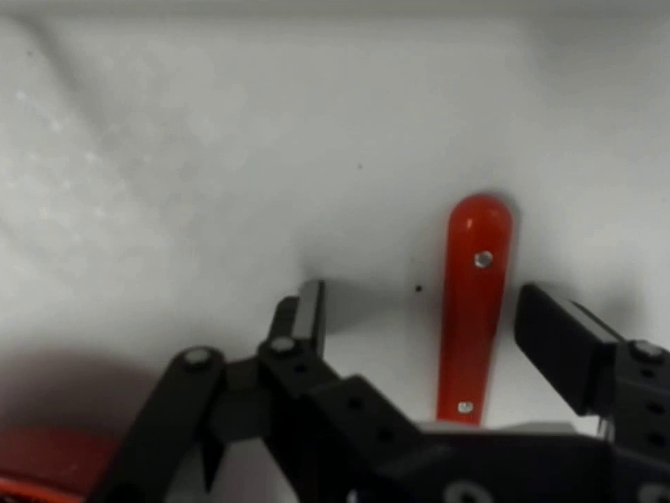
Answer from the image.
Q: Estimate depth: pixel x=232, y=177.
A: Somewhere near 15.2 centimeters.
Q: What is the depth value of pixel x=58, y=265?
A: About 16.1 centimeters.
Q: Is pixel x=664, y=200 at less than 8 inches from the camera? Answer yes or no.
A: Yes
